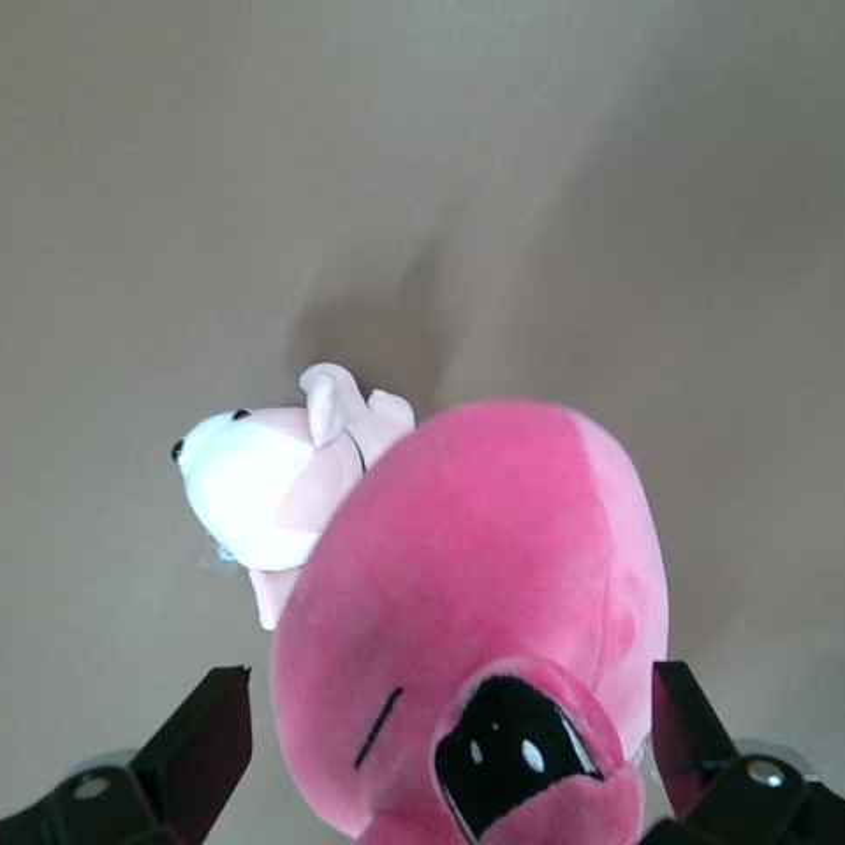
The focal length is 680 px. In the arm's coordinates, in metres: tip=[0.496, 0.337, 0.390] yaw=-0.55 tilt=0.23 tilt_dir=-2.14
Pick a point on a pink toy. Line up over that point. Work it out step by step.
Pink toy: pixel (469, 641)
Where the gripper would land: (450, 671)
Error right in the picture ≈ 0.004 m
Error up in the picture ≈ 0.003 m
Picture right, in the arm's axes = (cos(yaw), sin(yaw)) = (cos(-0.55), sin(-0.55)) = (0.853, -0.523)
Picture up, in the arm's axes = (-sin(yaw), cos(yaw)) = (0.523, 0.853)
Move = error right * picture right + error up * picture up = 0.004 * (0.853, -0.523) + 0.003 * (0.523, 0.853) = (0.005, 0.000) m
Target = tip + move = (0.496, 0.337) + (0.005, 0.000) = (0.501, 0.337) m
Distance to move = sqrt(0.005^2 + 0.000^2) = 0.005 m
Lined up before the move (within 0.02 m)? 0.005 < 0.02, so yes
